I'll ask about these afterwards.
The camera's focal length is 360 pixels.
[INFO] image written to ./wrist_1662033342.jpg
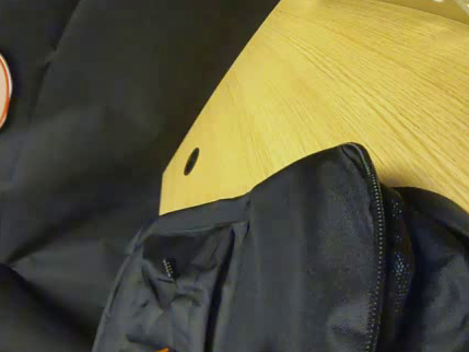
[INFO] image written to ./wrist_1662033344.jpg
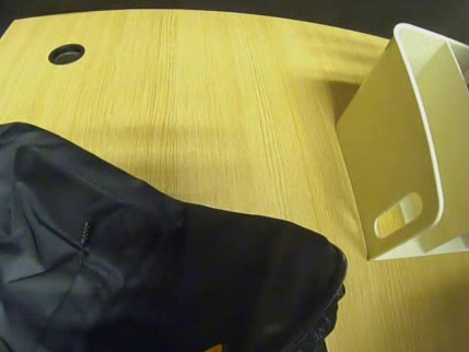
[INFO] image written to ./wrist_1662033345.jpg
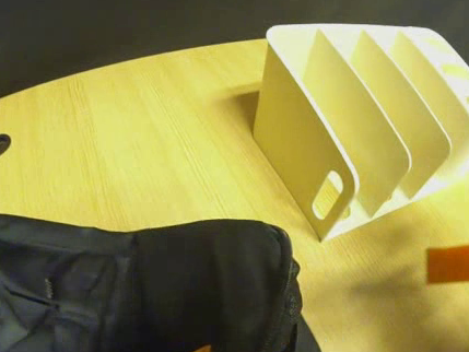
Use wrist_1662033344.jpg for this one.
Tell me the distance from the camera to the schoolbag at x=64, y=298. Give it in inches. 10.0 in
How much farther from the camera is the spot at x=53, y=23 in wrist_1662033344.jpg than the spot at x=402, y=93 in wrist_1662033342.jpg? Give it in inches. 11.2 in
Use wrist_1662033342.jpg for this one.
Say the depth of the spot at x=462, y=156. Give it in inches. 6.9 in
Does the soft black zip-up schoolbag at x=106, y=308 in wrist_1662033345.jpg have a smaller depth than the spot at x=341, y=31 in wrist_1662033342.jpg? yep
